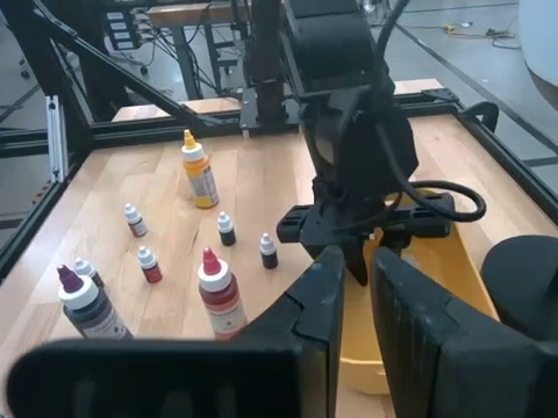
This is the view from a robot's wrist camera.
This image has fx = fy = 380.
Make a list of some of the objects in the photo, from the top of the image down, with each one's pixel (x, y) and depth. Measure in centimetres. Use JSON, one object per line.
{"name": "yellow paint bottle", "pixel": [195, 163], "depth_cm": 51.3}
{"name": "dark paint bottle", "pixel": [226, 226], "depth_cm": 48.7}
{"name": "red paint bottle", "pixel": [148, 261], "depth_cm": 43.6}
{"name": "dark paint bottle", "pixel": [81, 266], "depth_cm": 41.8}
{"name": "red paint bottle", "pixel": [219, 289], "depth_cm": 32.9}
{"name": "dark paint bottle", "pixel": [88, 308], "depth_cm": 32.8}

